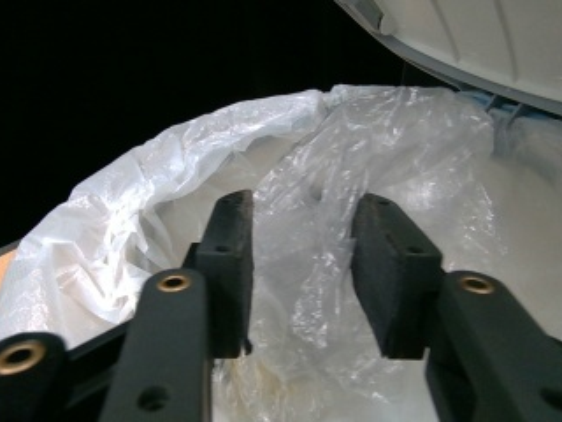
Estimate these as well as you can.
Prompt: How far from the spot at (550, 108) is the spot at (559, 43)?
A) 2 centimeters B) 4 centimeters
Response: B) 4 centimeters

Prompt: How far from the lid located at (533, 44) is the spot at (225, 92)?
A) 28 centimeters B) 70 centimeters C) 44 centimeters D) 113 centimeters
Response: B) 70 centimeters

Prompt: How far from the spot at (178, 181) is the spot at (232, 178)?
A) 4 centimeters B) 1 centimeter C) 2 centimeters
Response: A) 4 centimeters

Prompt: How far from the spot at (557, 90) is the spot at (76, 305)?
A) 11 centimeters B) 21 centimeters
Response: B) 21 centimeters

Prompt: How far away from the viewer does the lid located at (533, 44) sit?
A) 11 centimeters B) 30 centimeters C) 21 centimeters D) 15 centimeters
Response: D) 15 centimeters

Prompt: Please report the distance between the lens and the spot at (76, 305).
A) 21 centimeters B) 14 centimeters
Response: B) 14 centimeters

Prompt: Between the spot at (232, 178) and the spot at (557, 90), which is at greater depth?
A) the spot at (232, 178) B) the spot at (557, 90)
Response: A) the spot at (232, 178)

